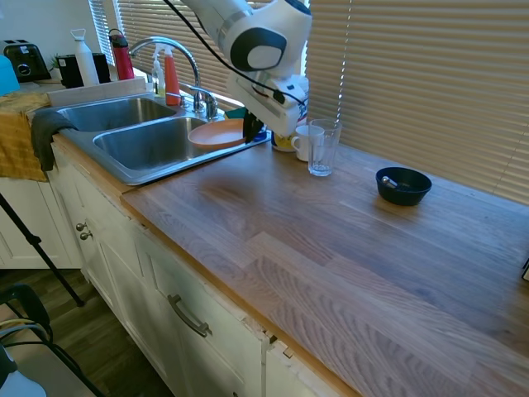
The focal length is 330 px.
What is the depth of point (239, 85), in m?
0.747
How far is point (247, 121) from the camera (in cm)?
78.8
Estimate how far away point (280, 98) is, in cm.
66.4
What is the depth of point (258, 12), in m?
0.558
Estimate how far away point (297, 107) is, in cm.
69.6
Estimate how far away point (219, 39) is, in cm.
57.9
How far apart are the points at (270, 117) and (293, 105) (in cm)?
7.3
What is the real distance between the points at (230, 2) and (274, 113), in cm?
22.6
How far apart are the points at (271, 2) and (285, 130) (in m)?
0.240
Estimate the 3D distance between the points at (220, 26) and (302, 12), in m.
0.147
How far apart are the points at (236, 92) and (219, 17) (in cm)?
20.2
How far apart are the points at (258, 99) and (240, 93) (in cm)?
5.3
